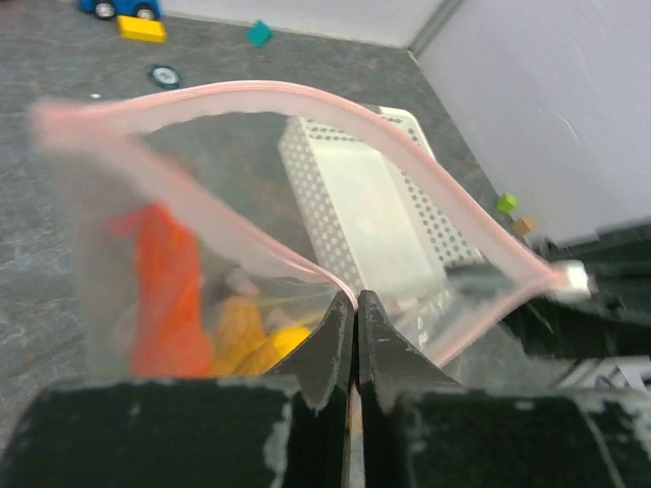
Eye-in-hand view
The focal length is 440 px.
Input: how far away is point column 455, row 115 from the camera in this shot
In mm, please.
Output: Approximately 909 millimeters.
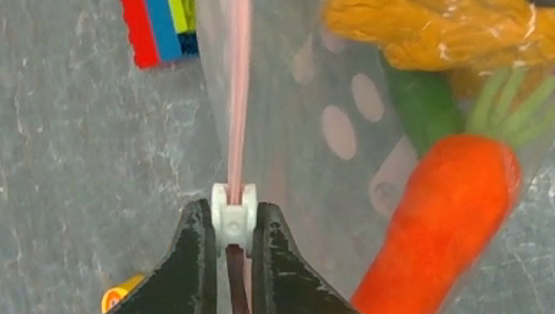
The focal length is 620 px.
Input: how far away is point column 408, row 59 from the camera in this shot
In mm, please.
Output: Approximately 286 millimeters.
